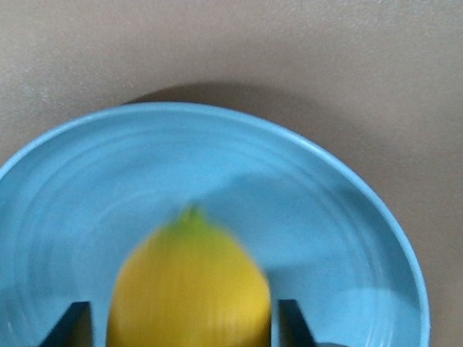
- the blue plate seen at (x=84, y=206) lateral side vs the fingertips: left
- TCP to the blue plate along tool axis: 2.9 cm
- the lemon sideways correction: right by 0.3 cm
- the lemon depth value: 13.2 cm
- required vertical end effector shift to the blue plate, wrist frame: up by 3.8 cm
